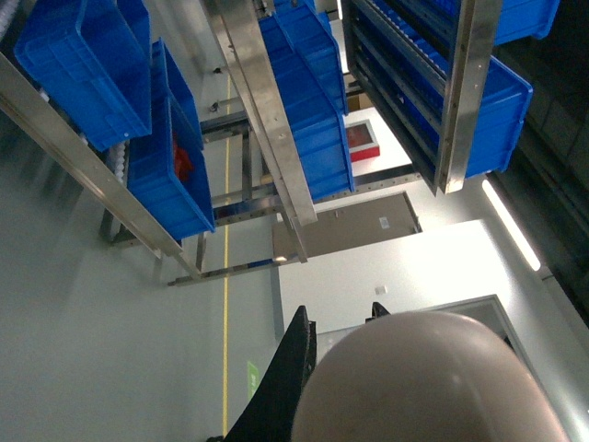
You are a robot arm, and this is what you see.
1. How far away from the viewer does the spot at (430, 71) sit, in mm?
Around 1181 mm
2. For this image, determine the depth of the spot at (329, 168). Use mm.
Around 1242 mm
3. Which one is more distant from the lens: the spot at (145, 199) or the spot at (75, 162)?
The spot at (145, 199)
